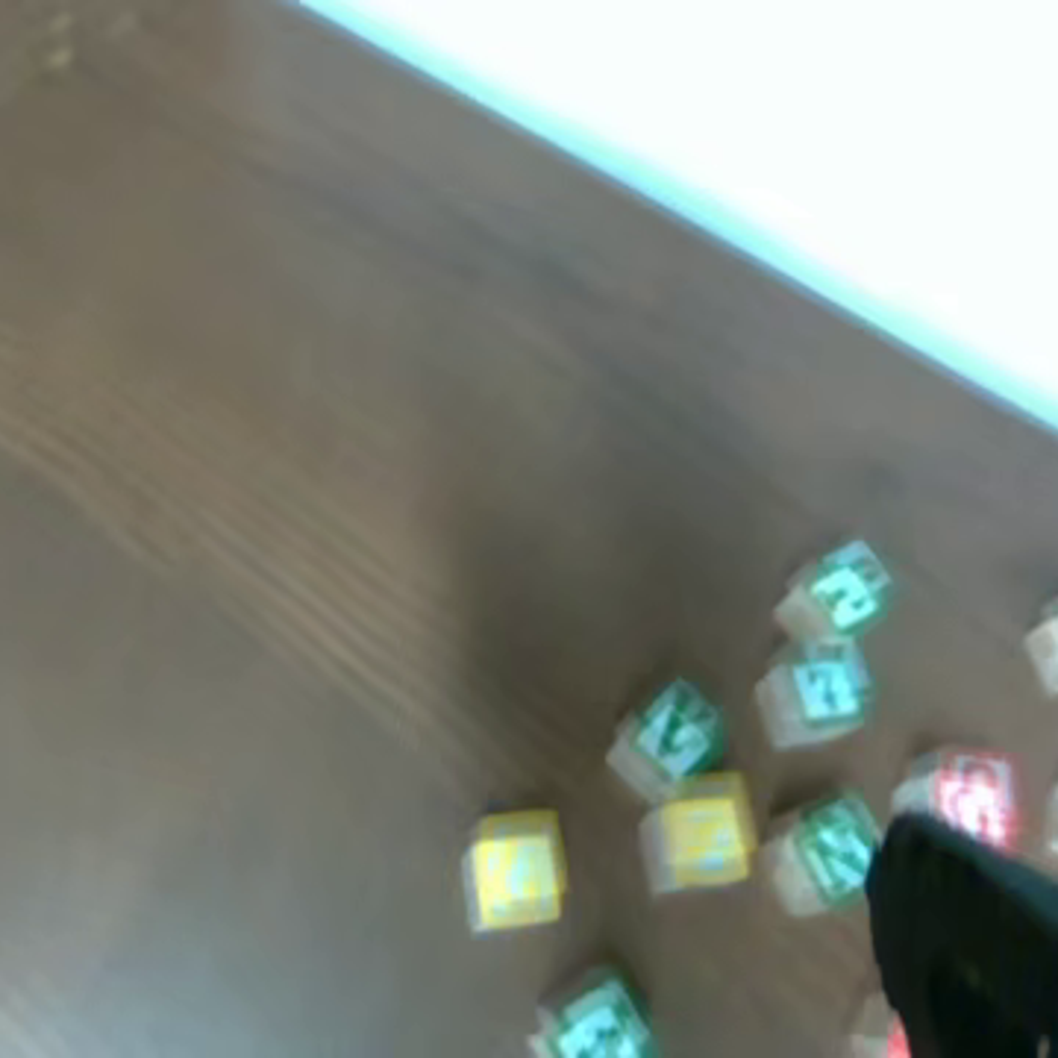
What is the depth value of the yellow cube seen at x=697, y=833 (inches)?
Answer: 14.6 in
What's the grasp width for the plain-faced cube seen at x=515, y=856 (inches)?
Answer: 1.5 in
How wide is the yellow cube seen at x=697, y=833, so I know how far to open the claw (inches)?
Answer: 1.6 in
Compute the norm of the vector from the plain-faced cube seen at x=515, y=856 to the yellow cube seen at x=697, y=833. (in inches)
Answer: 2.9 in
